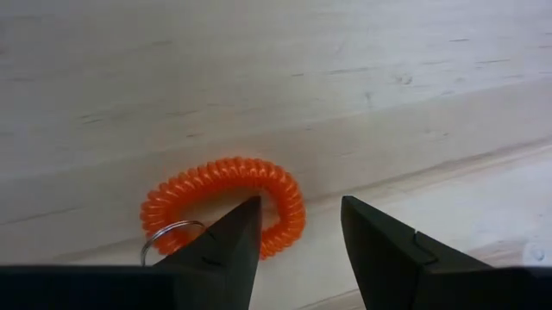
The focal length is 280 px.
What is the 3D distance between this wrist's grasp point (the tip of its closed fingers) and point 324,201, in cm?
1.0

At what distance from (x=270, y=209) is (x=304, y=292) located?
1.89 inches

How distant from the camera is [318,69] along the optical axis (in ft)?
0.318

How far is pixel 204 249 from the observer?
0.064m

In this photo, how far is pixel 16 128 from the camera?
0.081 m

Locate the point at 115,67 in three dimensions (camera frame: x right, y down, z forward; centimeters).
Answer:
(-4.8, -2.7, 8.2)

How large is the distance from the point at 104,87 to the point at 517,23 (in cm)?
15.5

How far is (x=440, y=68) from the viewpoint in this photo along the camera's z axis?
0.108m

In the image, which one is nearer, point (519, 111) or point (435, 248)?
point (435, 248)

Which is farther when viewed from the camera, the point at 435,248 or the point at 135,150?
the point at 135,150

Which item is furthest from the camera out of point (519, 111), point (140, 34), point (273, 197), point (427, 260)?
point (519, 111)

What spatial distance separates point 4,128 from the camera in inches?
3.16

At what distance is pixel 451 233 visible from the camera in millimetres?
140

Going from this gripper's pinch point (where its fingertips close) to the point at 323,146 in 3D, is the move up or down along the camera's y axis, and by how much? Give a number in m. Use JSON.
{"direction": "up", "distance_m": 0.023}

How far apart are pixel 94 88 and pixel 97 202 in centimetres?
3.8

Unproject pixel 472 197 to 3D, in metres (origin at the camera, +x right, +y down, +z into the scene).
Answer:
(0.095, 0.019, 0.136)

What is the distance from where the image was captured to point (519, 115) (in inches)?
5.00

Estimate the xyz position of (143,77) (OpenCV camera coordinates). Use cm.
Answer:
(-4.1, -2.5, 8.5)

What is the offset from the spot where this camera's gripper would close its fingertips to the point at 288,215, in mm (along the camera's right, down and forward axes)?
(-6, 2, -6)

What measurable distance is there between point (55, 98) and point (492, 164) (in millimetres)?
177

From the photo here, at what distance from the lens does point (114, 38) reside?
80 mm

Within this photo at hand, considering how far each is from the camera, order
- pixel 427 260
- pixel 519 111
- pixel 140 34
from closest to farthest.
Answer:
pixel 427 260 → pixel 140 34 → pixel 519 111

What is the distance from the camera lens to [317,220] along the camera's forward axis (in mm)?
117

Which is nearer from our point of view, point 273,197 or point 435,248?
point 435,248

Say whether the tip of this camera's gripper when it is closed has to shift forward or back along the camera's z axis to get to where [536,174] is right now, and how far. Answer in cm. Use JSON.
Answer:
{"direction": "forward", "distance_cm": 3.3}

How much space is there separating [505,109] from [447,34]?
0.162ft

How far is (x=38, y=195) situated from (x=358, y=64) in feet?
0.378
